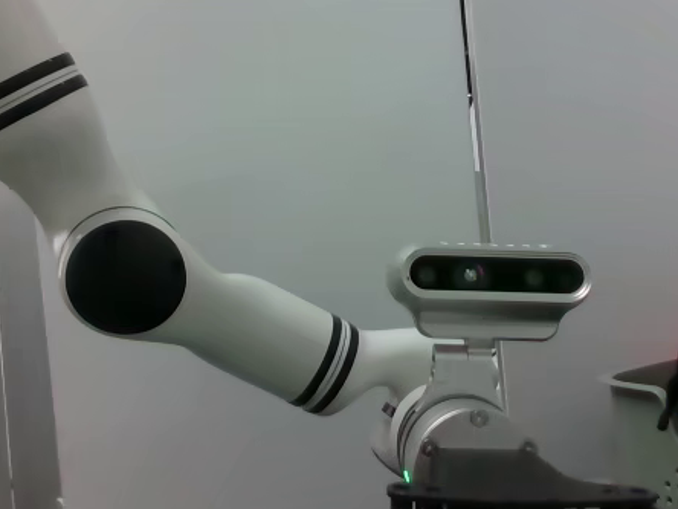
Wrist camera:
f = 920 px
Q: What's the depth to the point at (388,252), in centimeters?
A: 75.0 cm
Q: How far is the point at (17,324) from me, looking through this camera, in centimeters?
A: 268.2 cm
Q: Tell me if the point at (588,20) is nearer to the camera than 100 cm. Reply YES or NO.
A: YES
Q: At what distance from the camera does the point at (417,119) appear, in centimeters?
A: 74.0 cm
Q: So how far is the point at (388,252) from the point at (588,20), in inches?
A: 9.4 in
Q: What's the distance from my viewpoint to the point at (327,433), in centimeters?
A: 76.0 cm
